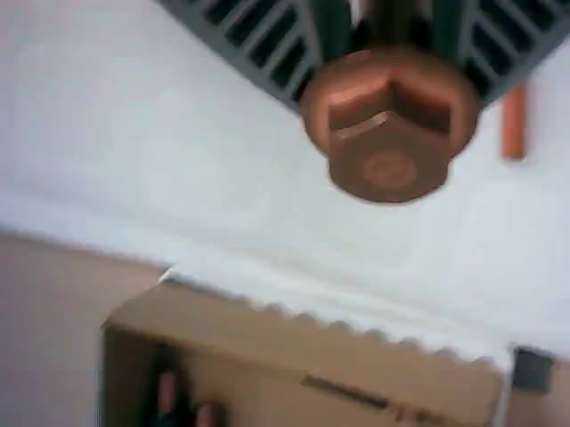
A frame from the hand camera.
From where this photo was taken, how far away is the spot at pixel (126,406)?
around 276mm

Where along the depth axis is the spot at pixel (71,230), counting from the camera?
around 280mm

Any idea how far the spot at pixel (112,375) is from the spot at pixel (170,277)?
around 73mm

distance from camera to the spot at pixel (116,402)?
around 271mm

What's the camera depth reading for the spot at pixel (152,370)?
around 290mm

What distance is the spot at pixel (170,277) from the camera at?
around 295mm

